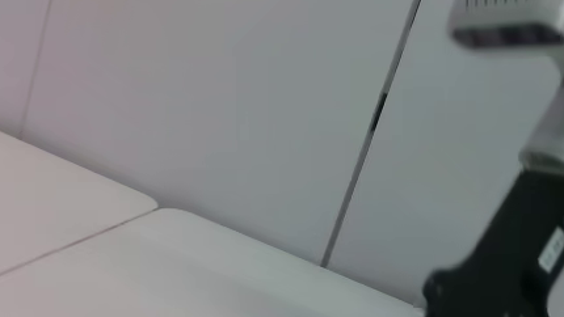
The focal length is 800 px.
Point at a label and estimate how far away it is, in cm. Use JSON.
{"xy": [547, 258], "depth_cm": 43.7}
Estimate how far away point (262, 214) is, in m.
0.88
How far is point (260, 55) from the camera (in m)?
0.84
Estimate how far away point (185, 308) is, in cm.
67.7
